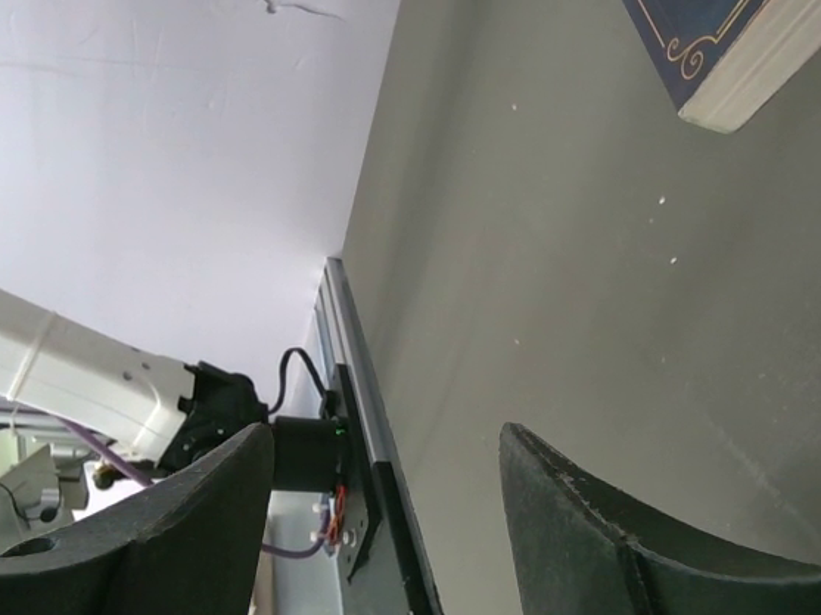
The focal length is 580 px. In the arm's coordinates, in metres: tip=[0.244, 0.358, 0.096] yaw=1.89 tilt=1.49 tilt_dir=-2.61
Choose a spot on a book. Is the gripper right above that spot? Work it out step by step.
Book: at (722, 52)
Going straight down, the gripper lands at: (644, 465)
Gap right in the image ≈ 0.078 m
Gap up in the image ≈ 0.077 m
Image right, in the arm's axes = (cos(yaw), sin(yaw)) = (cos(1.89), sin(1.89)) = (-0.314, 0.949)
Image up, in the arm's axes = (-sin(yaw), cos(yaw)) = (-0.949, -0.314)
Move = gap right * image right + gap up * image up = 0.078 * (-0.314, 0.949) + 0.077 * (-0.949, -0.314) = (-0.098, 0.050) m
Goal = tip + move = (0.244, 0.358) + (-0.098, 0.050) = (0.146, 0.408) m
Distance to move = sqrt((-0.098)^2 + 0.050^2) = 0.110 m
Lined up (within 0.02 m)? 0.110 >= 0.02, so no
